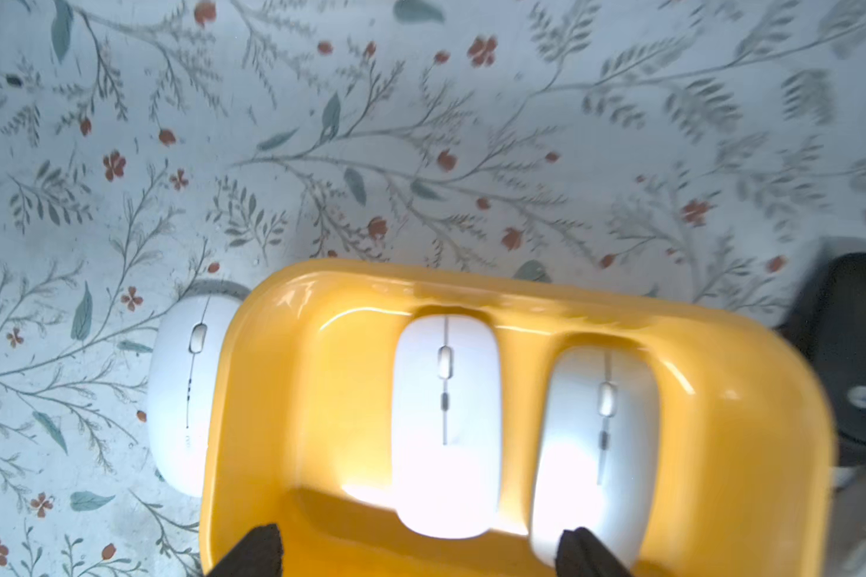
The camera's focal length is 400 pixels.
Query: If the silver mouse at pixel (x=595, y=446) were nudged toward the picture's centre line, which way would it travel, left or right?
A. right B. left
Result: B. left
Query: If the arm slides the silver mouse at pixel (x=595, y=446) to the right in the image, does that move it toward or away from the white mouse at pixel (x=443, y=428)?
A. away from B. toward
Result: A. away from
